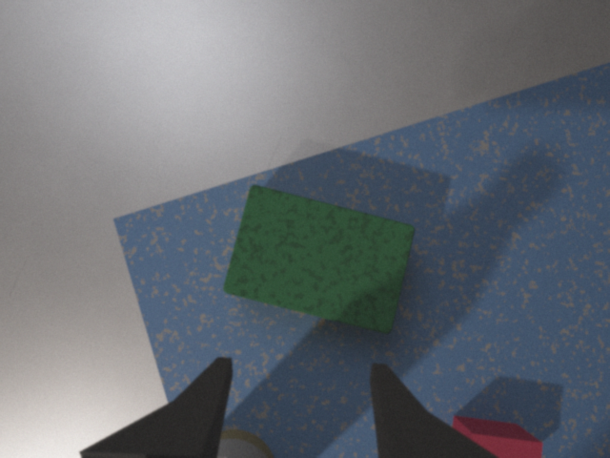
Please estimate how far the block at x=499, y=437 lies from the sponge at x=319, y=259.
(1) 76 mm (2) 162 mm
2
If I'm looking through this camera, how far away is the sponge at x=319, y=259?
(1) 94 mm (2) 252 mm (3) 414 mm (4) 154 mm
2
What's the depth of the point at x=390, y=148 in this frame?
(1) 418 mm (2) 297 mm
2
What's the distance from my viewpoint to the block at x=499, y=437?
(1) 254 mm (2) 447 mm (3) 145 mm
1
